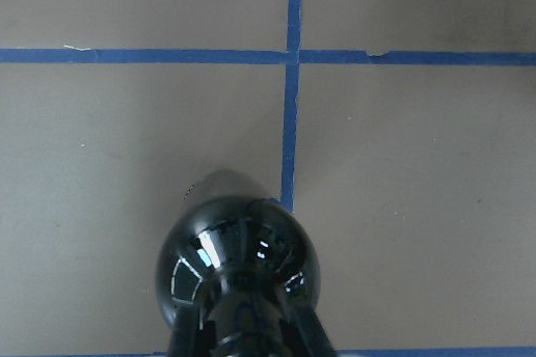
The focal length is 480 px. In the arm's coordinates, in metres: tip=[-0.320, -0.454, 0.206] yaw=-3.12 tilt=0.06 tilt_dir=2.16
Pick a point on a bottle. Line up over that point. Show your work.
Bottle: at (238, 249)
Spot straight below the gripper: (214, 196)
Error right in the picture: about 0.002 m
Error up in the picture: about 0.017 m, ignoring height (the point only appears below the landing spot because of the viewpoint)
Picture right, in the arm's axes = (cos(yaw), sin(yaw)) = (cos(-3.12), sin(-3.12)) = (-1.000, -0.022)
Picture up, in the arm's axes = (-sin(yaw), cos(yaw)) = (0.022, -1.000)
Move = error right * picture right + error up * picture up = 0.002 * (-1.000, -0.022) + 0.017 * (0.022, -1.000) = (-0.002, -0.017) m
New position = tip + move = (-0.320, -0.454) + (-0.002, -0.017) = (-0.322, -0.471) m
Length of the move = sqrt((-0.002)^2 + (-0.017)^2) = 0.017 m
Lined up already (within 0.02 m)? 0.017 < 0.02, so yes
